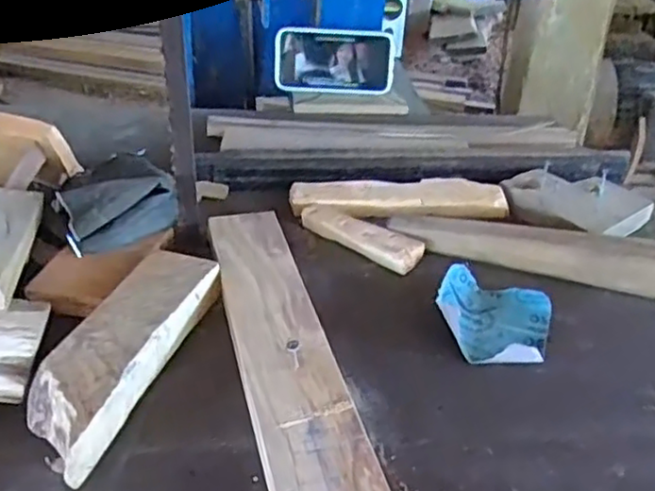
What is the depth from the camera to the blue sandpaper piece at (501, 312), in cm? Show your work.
Opposite edges: (435, 303), (551, 303)
True size across the line of sight ≈ 8.8 cm
Size in the image = 551 − 435 = 116 px
Focal length ≈ 660 px
Depth = focal length × true size / size in the image = 660 × 8.8 / 116 = 50.1 cm
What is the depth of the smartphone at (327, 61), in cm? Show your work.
Opposite edges: (274, 59), (394, 63)
True size across the line of sight ≈ 16.0 cm
Size in the image = √((394 − 274)² + (63 − 59)²) = 120 px
Depth = focal length × true size / size in the image = 660 × 16.0 / 120 = 88.0 cm
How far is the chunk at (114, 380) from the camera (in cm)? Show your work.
Opposite edges: (215, 261), (61, 473)
True size across the line of sight ≈ 17.0 cm
Size in the image = √((215 − 61)² + (473 − 261)²) = 262 px
Depth = focal length × true size / size in the image = 660 × 17.0 / 262 = 42.8 cm
